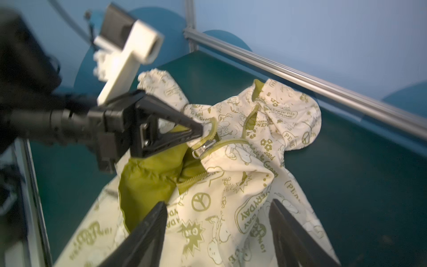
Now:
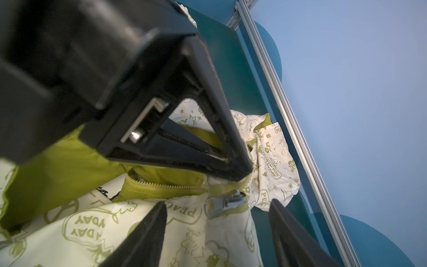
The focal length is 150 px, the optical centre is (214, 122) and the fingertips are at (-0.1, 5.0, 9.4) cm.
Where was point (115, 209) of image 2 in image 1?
[178, 199]
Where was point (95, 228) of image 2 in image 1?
[173, 217]
